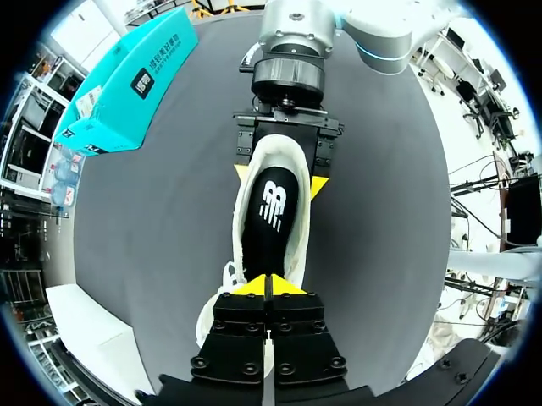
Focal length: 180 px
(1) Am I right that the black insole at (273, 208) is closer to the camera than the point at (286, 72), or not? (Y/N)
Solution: N
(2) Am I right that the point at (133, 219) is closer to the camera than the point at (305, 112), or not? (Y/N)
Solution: N
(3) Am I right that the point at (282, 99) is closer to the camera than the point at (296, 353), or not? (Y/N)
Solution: N
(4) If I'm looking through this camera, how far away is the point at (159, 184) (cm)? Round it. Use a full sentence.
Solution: The distance from the camera to the point at (159, 184) comes out to 28 cm.
